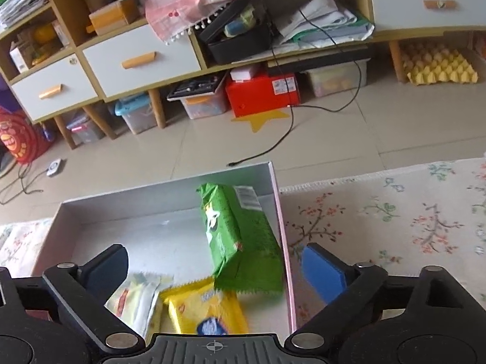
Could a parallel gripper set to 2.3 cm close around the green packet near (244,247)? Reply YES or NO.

NO.

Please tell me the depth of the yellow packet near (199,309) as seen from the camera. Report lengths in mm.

~231 mm.

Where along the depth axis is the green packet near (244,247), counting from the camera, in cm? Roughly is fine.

~24 cm.

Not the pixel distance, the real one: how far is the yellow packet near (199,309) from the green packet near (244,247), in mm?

~60 mm.

